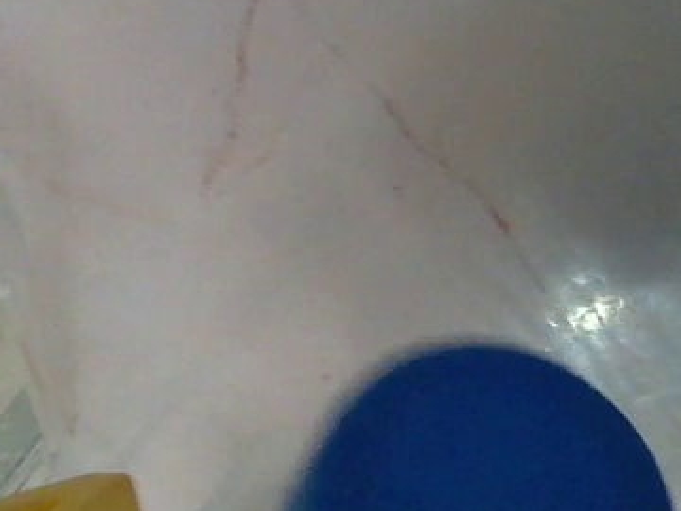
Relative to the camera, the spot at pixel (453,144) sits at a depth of 0.075 m.
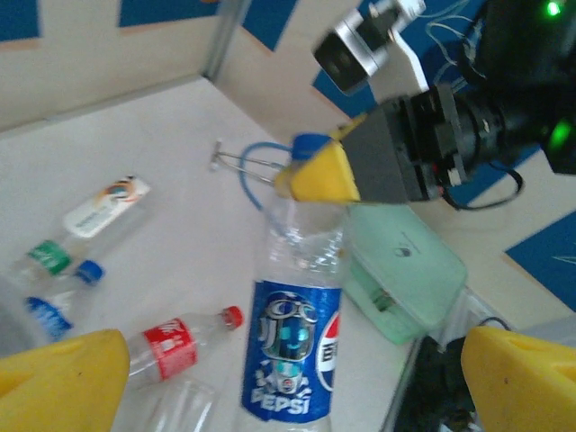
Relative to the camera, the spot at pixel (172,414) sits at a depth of 0.410 m.
